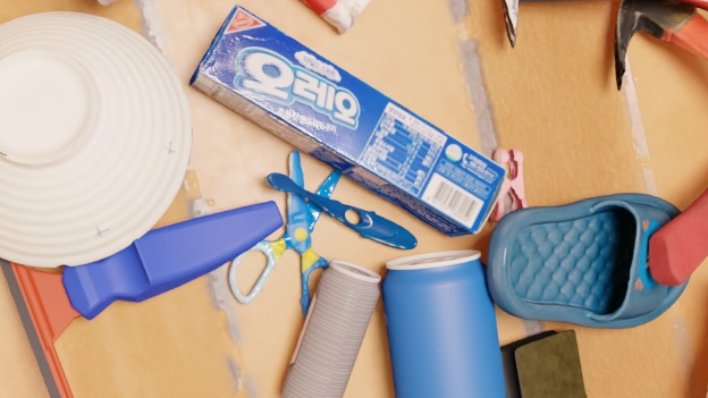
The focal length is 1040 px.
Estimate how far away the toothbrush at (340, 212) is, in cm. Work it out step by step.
Opposite edges: (265, 181), (416, 244)
Actual size parallel to the image plane ≈ 11.8 cm
Size in pixels = √((416 - 265)² + (244 - 181)²) = 164 px
Distance from the camera = focal length × actual size / size in pixels = 1040 × 11.8 / 164 = 74.8 cm
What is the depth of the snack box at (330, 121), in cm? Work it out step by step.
Opposite edges: (210, 43), (490, 211)
Actual size parallel to the image plane ≈ 23.0 cm
Size in pixels = √((490 - 210)² + (211 - 43)²) = 327 px
Distance from the camera = focal length × actual size / size in pixels = 1040 × 23.0 / 327 = 73.1 cm
